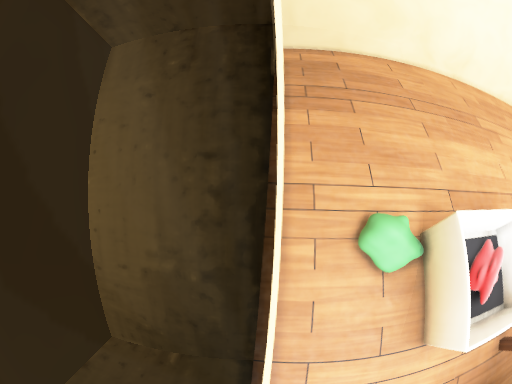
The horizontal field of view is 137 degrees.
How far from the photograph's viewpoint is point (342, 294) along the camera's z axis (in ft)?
2.044

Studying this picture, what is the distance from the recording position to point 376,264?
62.5 centimetres

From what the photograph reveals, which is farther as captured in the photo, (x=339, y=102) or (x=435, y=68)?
(x=435, y=68)

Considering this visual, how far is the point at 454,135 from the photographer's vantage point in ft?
2.865

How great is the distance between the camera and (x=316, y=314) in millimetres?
604

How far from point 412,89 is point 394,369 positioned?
1579 mm

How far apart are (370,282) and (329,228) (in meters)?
0.252

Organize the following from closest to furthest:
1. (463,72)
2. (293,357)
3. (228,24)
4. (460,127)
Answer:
(228,24)
(293,357)
(460,127)
(463,72)

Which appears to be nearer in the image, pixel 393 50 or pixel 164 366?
pixel 164 366

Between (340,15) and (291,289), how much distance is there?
166.2 centimetres

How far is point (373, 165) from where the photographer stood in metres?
0.834

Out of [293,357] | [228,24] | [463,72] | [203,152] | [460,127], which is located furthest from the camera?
[463,72]

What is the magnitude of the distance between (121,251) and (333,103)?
1.177 meters

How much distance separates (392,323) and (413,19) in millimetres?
1868

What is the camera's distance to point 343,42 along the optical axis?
4.053ft

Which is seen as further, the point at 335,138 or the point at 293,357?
the point at 335,138

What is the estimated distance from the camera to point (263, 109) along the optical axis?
592 mm

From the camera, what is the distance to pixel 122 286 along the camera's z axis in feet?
0.224

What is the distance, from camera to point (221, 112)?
7.75 inches

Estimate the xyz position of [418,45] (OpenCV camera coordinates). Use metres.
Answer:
(1.279, -1.153, 1.051)

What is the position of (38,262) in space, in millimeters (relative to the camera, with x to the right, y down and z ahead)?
(-57, 19, 33)

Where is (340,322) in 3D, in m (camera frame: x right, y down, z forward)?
(0.280, 0.432, 0.579)

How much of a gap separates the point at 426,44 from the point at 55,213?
2071 millimetres
